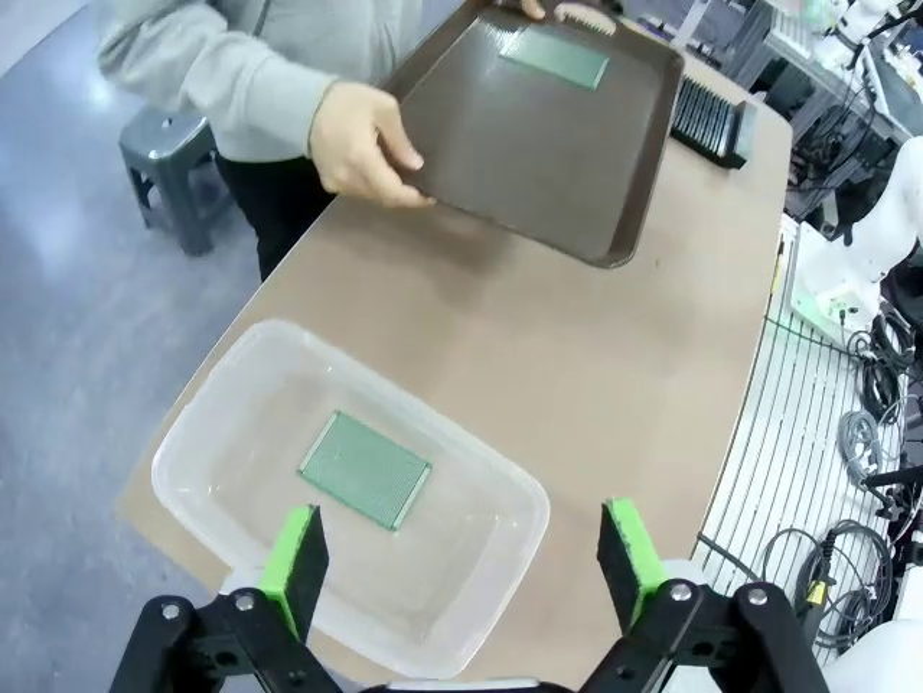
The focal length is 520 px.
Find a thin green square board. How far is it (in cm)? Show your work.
Pixel: (372, 475)
Opposite edges: (316, 441), (413, 498)
Apparent size = √((413 − 316)² + (498 − 441)²) = 113 px
Real size ≈ 11.7 cm
Depth = focal length × real size / apparent size = 520 × 11.7 / 113 = 53.8 cm
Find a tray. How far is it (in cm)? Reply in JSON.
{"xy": [542, 155], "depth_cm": 49.8}
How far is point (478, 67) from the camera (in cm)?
54.3
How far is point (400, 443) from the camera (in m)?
0.538
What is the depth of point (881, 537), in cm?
71.2
